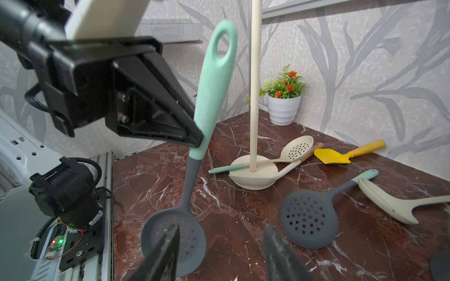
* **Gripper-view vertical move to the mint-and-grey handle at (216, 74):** up
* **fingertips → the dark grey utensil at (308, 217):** 27.7 cm
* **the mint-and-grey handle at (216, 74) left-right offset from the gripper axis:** 0.3 cm to the left
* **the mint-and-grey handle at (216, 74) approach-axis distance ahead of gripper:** 5.0 cm
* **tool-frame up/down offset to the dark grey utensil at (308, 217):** 16.6 cm down
